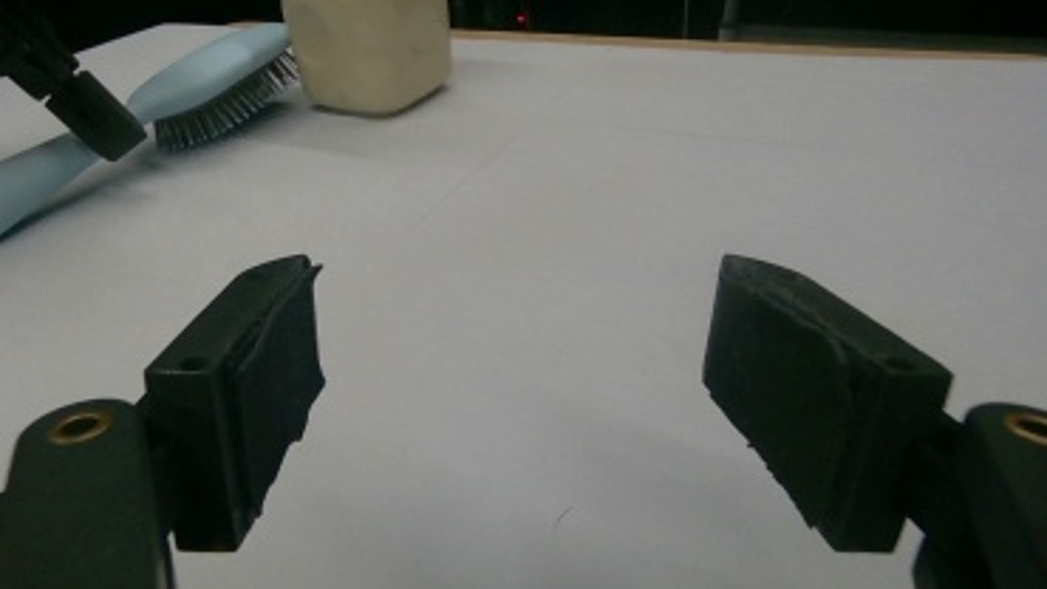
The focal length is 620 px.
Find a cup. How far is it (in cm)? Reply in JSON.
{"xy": [360, 15], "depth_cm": 33.6}
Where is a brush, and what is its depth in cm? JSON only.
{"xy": [18, 179], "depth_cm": 28.9}
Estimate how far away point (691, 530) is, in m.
0.139
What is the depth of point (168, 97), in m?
0.344
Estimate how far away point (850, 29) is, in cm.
148.8
